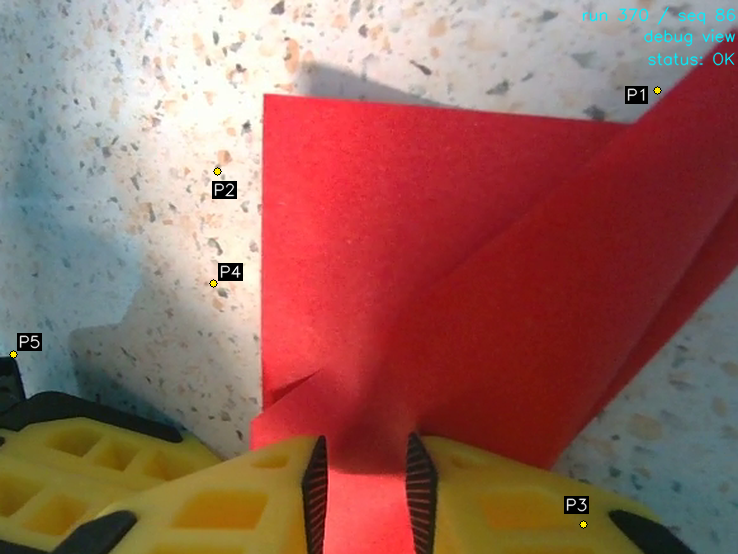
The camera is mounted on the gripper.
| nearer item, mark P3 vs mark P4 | mark P3 |
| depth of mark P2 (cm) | 10.4 |
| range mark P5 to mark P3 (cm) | 19.0 |
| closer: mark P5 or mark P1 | mark P1 |
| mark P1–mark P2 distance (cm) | 8.0 |
